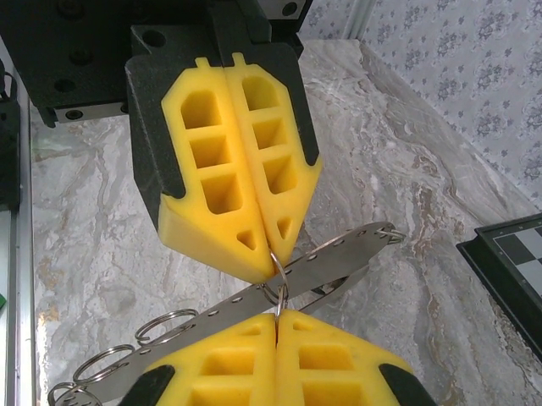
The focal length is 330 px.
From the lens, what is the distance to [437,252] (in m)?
0.446

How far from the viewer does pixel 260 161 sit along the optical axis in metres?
0.096

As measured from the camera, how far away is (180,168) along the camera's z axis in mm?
86

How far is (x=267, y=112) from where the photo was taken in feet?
0.324

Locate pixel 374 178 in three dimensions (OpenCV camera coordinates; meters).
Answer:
(0.160, -0.040, 0.515)

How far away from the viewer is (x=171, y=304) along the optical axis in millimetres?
336

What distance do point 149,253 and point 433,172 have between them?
460 mm

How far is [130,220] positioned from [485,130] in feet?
2.109

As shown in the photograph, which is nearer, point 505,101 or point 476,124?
point 505,101

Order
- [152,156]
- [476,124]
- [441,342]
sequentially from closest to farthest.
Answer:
[152,156] → [441,342] → [476,124]

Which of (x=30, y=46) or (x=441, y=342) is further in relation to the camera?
(x=441, y=342)

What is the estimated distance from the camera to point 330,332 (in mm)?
76

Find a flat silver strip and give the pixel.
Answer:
(339, 257)

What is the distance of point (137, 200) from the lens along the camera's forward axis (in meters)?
0.407

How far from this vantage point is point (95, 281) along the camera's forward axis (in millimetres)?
336

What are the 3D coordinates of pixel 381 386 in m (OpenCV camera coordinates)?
(0.019, 0.031, 0.056)

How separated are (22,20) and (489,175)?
26.30 inches
